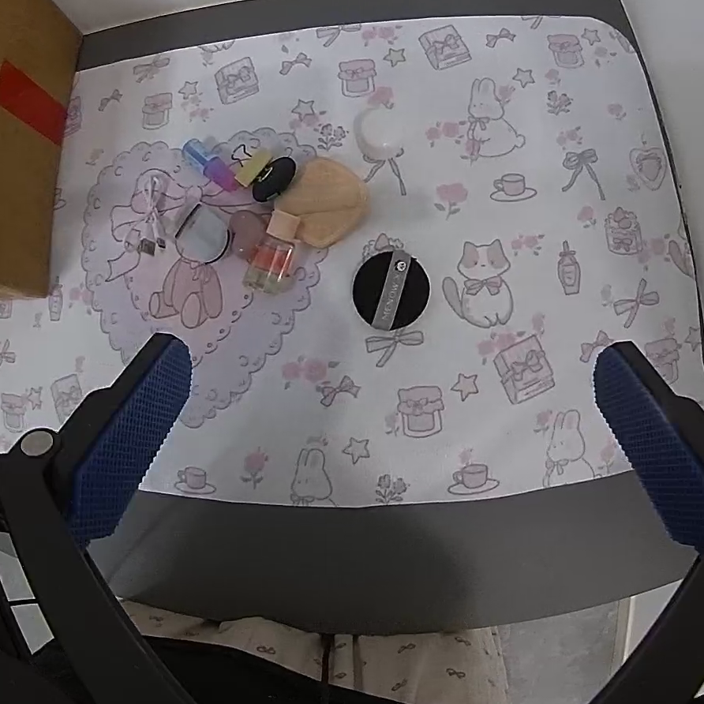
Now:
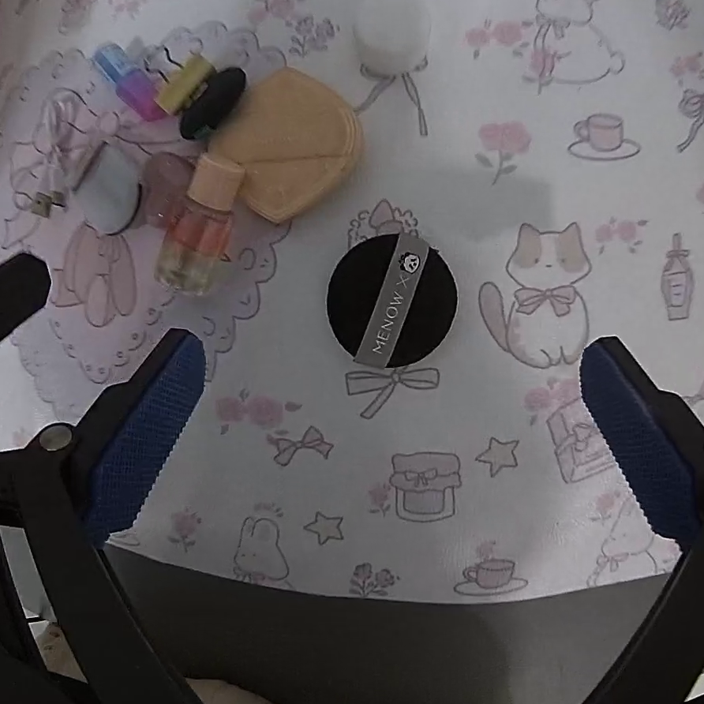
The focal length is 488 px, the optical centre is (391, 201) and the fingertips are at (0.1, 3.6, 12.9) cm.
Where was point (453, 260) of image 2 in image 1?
[425, 264]
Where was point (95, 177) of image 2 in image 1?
[192, 227]
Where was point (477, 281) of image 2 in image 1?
[441, 276]
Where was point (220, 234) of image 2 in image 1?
[283, 260]
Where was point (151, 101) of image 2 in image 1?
[231, 178]
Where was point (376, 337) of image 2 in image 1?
[382, 313]
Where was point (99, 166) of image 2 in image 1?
[195, 220]
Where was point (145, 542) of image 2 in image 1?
[220, 486]
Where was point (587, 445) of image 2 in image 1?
[523, 376]
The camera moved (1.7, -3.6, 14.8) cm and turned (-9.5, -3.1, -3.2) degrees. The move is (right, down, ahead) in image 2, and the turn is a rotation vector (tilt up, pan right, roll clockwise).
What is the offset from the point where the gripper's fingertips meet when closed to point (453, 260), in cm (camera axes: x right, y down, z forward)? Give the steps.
In image 1: (425, 264)
Lens distortion: small
Without the rotation = (425, 264) rotated by (9.5, 3.1, 3.2) degrees = (450, 185)
Shift in y = 185 - 260 = -75 px
Pixels from centre = 185 - 201 = -16 px
Depth = (focal length × move down - pixels from centre × move ahead) / shift = (488 × (-3.6) - (-16) × 14.8) / (-75) = (-1756.8 - (-236.8)) / (-75) = -1520 / (-75) = 20.3 cm
Right of the camera = (x - centre x) × depth / focal length = (453 - 391) × 20.3 / 488 = 2.6 cm
Down from the camera = (y - centre y) × depth / focal length = (260 - 201) × 20.3 / 488 = 2.5 cm
From the fingertips = (right, down, depth) - fingertips = (2.6, 2.5, 20.3) - (0.1, 3.6, 12.9) = (2.5, -1.1, 7.4) cm
Between the fingers? no
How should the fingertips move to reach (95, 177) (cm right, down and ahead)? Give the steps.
In image 1: (192, 227)
Lens distortion: too large to triangulate
Depth ≈ 21.3 cm
Right of the camera ≈ -15.0 cm
Down from the camera ≈ -1.2 cm
From the fingertips = (right, down, depth) - fingertips = (-15.0, -1.2, 21.3) - (0.1, 3.6, 12.9) = (-15.1, -4.8, 8.4) cm
Between the fingers? no
